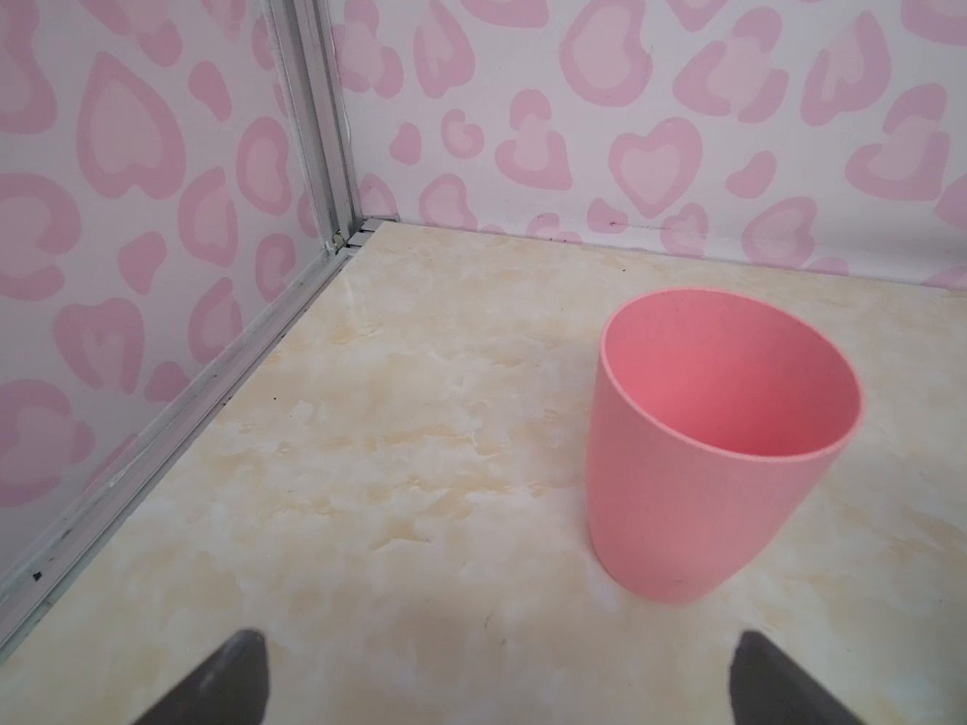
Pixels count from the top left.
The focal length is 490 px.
### How distant is the opaque pink tumbler located at column 726, row 391 from the gripper fingertips?
152 mm

